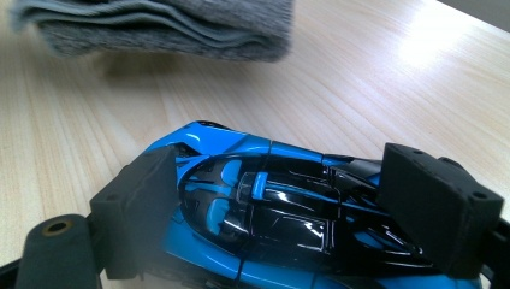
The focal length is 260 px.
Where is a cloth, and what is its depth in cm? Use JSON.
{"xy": [162, 23], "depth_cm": 13.8}
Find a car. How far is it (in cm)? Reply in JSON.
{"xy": [271, 204], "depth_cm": 9.4}
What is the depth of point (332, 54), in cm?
21.5
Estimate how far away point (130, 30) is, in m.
0.140
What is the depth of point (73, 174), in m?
0.132
